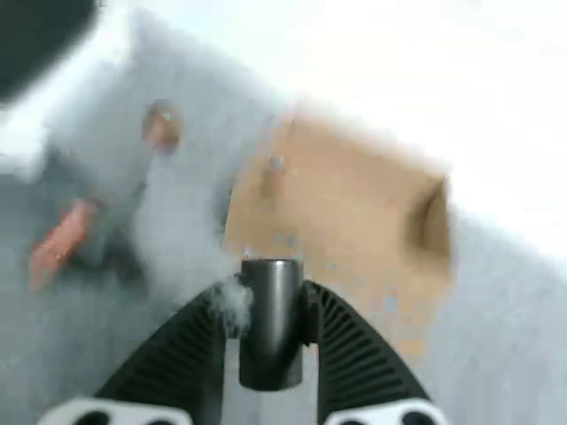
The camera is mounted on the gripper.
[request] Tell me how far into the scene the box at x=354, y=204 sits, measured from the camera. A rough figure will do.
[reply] The distance between the lens and the box at x=354, y=204 is 39 centimetres.
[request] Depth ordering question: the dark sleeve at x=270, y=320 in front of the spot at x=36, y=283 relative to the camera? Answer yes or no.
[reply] yes
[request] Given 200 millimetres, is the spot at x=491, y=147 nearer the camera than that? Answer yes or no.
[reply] no
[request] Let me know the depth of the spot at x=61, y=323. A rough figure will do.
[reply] Along the camera's viewing axis, the spot at x=61, y=323 is 22 centimetres out.
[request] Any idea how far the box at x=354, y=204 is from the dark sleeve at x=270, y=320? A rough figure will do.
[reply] Taking depth into account, the box at x=354, y=204 and the dark sleeve at x=270, y=320 are 29 centimetres apart.
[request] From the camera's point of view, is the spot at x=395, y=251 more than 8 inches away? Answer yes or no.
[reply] yes
